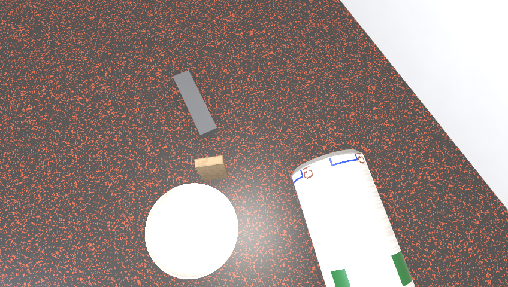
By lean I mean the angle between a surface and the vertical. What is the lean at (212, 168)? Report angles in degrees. 0°
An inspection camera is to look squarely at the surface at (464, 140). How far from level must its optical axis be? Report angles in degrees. 0°
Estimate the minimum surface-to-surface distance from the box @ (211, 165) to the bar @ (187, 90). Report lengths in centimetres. 3.8 centimetres
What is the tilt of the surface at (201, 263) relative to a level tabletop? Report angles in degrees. 41°
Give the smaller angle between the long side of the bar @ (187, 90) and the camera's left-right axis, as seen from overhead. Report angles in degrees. 64°
